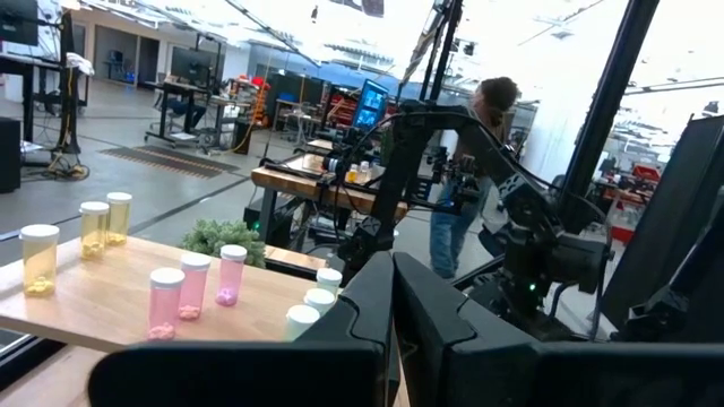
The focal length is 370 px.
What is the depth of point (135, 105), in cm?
544.6
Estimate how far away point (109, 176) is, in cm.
349.9
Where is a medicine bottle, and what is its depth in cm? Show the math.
Location: (39, 235)
Edges: (39, 224), (39, 295)
Apparent size = 295 - 224 = 71 px
True size ~ 6.8 cm
Depth = focal length * true size / apparent size = 370 * 6.8 / 71 = 35.4 cm
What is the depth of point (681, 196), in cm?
252.2
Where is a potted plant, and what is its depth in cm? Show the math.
Location: (215, 233)
Edges: (193, 230), (263, 247)
Apparent size = sqrt((263 - 193)**2 + (247 - 230)**2) = 72 px
True size ~ 12.0 cm
Depth = focal length * true size / apparent size = 370 * 12.0 / 72 = 61.7 cm
